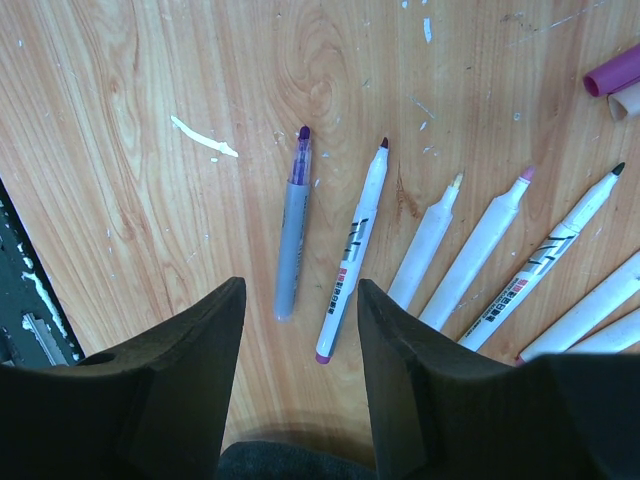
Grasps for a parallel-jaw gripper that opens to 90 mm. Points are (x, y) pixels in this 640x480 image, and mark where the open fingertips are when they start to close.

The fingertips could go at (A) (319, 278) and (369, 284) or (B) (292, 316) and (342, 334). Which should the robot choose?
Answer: A

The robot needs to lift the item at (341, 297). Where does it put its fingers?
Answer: [[319, 255], [380, 268]]

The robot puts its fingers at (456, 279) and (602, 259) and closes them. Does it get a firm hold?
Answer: No

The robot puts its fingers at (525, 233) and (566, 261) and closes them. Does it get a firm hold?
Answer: Yes

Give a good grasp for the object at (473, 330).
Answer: [[512, 245], [561, 270]]

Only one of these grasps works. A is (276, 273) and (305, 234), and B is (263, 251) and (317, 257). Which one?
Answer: B

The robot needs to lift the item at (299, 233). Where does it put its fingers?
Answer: [[260, 225], [326, 235]]

